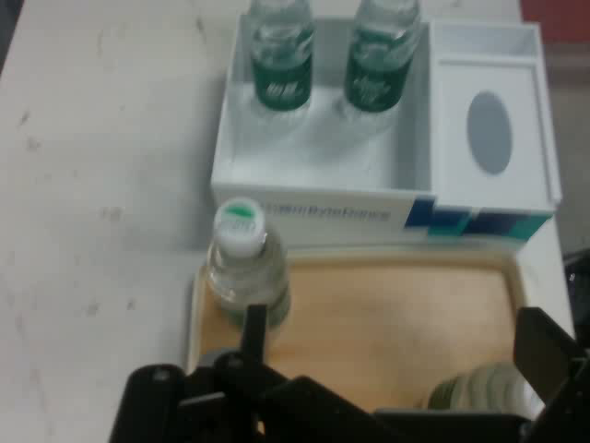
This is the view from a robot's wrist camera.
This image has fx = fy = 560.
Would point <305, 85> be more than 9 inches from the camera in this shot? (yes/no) yes
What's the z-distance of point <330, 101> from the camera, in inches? approximately 23.8 inches
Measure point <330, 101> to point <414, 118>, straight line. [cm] approximately 9.2 centimetres
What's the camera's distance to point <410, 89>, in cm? approximately 61.0 centimetres
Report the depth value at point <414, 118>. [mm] approximately 591 millimetres
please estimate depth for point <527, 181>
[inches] approximately 19.0 inches
